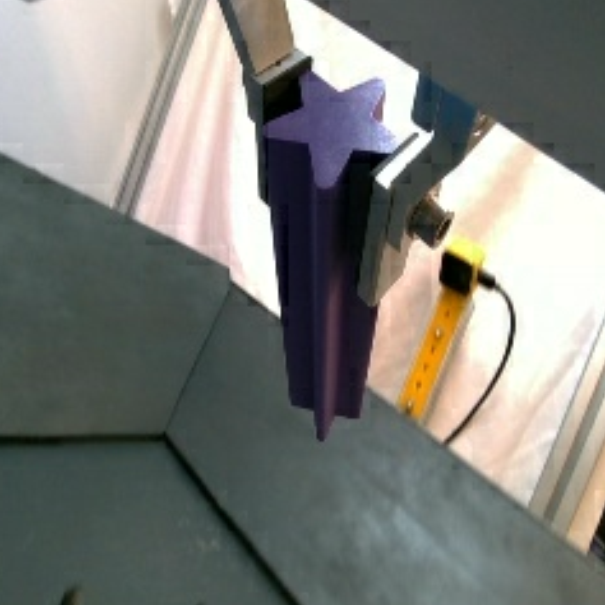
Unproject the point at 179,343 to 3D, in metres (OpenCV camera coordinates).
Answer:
(-0.161, 0.040, 0.523)

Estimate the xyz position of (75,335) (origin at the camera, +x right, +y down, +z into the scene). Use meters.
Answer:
(-0.233, 0.026, 0.405)

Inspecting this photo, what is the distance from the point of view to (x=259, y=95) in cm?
13.0

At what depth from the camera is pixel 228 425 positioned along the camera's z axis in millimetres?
475

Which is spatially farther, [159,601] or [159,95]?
[159,95]

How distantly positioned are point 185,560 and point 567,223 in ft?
1.708

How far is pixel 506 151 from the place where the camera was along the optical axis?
0.549 metres

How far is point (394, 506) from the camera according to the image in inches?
15.82

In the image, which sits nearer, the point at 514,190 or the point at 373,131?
the point at 373,131

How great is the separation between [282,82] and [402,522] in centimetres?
35.4

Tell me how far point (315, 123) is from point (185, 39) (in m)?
0.958

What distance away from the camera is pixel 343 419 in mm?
468

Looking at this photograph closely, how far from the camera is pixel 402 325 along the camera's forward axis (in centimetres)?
58.3

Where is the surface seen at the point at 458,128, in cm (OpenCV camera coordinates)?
(3.6, -3.0, 9.3)

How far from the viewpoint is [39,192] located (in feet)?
1.344

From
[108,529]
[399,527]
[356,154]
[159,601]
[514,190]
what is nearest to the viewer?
[356,154]

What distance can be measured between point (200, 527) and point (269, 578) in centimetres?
7.6

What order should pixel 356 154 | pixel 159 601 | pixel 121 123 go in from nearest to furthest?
pixel 356 154 → pixel 159 601 → pixel 121 123

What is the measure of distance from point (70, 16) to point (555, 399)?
1.000 metres

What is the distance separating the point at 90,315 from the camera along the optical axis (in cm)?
42.5

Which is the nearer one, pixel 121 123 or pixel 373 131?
pixel 373 131

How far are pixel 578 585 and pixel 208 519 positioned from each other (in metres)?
0.345

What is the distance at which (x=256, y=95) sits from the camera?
131 mm
